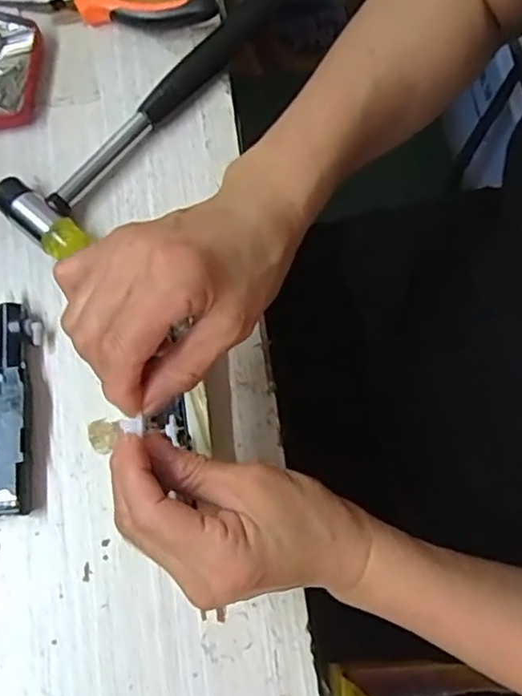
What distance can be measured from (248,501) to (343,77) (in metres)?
0.212

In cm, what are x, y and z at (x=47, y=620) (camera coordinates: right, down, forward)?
(-11.6, 14.8, 33.3)

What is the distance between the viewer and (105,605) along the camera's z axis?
0.334 m

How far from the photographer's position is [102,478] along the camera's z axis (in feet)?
1.163

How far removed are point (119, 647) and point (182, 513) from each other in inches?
5.40

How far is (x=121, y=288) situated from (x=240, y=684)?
218 mm

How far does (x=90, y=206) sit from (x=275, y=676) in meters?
0.292

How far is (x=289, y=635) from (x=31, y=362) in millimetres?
211

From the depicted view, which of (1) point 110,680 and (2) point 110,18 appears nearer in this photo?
(1) point 110,680

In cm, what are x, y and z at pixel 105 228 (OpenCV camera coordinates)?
(-9.6, -7.3, 39.4)

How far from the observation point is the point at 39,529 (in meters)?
0.345

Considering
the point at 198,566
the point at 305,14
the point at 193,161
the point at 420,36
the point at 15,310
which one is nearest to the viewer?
the point at 198,566

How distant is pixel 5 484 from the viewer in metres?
0.336

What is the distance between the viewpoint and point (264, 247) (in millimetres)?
267

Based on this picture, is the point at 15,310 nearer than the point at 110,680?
No

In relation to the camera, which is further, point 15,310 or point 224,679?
point 15,310

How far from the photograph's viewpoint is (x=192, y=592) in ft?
0.816

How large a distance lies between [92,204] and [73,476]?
0.165 metres

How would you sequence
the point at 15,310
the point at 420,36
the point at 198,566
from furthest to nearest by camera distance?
1. the point at 15,310
2. the point at 420,36
3. the point at 198,566

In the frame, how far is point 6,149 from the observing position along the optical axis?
0.408 metres

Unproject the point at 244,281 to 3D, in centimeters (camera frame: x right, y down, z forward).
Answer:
(-0.7, -2.7, 26.2)

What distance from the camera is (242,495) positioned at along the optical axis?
9.97 inches

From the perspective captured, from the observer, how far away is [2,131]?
409 mm
